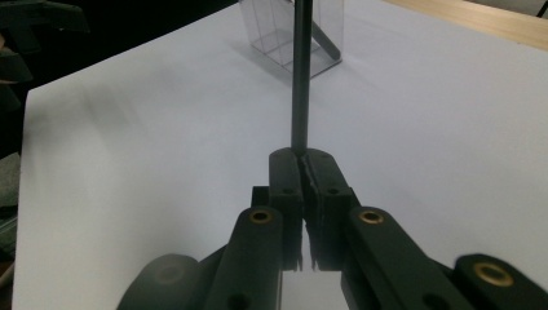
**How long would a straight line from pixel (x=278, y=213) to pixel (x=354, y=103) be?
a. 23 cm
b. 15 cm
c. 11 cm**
a

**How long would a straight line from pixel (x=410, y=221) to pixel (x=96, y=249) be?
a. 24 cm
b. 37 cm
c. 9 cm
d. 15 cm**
a

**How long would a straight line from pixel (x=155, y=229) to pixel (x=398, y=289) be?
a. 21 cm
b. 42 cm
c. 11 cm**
a

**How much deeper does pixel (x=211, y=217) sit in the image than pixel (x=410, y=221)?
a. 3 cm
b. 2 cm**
a

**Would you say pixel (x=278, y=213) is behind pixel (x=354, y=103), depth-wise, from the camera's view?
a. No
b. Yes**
a

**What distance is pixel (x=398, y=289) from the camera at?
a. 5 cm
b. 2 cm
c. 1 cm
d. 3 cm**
a

